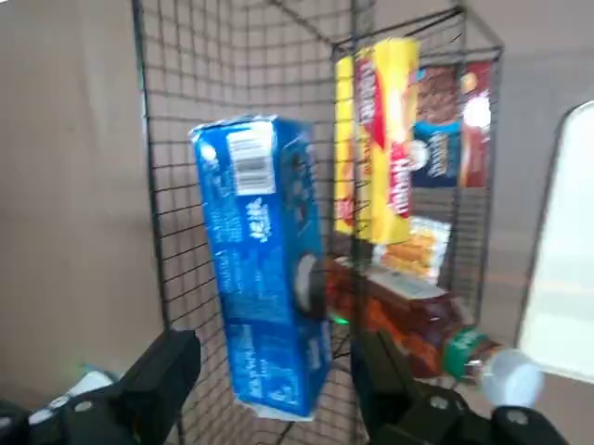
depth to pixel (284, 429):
75 cm
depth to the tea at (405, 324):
31 cm
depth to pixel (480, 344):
26 cm
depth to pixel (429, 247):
52 cm
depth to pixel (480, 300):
55 cm
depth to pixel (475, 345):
26 cm
